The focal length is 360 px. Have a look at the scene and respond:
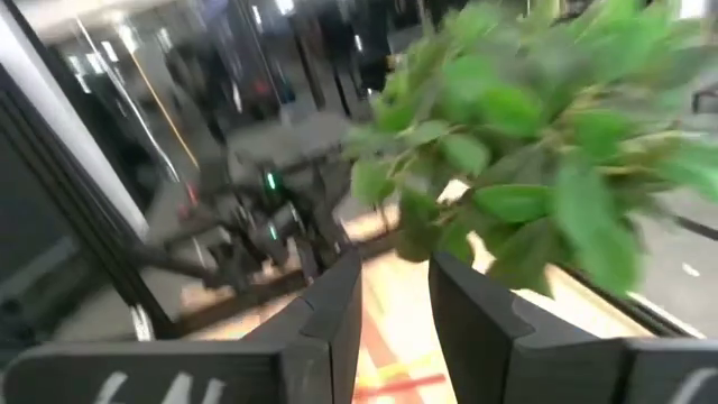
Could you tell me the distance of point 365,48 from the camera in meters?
3.400

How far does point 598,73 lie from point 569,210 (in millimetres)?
79

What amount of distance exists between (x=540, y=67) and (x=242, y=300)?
0.755 m

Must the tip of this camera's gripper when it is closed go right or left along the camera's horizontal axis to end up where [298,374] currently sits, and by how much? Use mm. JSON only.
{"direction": "left", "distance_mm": 17}

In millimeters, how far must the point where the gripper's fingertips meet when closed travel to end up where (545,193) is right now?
103

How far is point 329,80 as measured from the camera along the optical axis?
11.295 feet

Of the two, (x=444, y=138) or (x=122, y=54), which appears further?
(x=122, y=54)

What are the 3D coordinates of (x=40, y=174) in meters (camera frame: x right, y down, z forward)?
(-0.505, -0.044, 0.559)

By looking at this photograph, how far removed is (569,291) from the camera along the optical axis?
0.595 meters

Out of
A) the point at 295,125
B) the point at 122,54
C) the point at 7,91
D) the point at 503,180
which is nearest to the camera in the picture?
the point at 503,180

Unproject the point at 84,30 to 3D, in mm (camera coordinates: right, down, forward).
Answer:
(-2334, -1425, 2985)

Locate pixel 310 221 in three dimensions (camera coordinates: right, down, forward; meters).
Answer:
(-0.111, 0.038, 0.725)

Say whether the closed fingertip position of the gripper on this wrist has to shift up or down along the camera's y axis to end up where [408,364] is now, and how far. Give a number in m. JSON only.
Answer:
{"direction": "down", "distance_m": 0.229}

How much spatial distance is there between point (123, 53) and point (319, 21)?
1711mm

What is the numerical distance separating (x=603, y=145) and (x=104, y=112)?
3.973 m

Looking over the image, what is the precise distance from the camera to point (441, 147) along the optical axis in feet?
0.663

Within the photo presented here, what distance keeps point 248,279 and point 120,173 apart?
136.82 inches

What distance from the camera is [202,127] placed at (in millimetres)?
3471

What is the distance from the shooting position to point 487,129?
0.190 meters

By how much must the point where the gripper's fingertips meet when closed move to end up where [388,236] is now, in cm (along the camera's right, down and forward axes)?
(4.4, 6.1, 75.5)

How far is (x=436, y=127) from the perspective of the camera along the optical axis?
207mm

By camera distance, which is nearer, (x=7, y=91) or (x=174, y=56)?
(x=7, y=91)

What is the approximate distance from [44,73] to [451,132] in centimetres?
387.8

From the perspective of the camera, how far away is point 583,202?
17.2 cm

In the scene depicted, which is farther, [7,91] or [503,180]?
[7,91]

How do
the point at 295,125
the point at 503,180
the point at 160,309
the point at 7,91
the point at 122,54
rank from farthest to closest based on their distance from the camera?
1. the point at 122,54
2. the point at 295,125
3. the point at 160,309
4. the point at 7,91
5. the point at 503,180

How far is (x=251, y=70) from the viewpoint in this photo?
332.3 centimetres
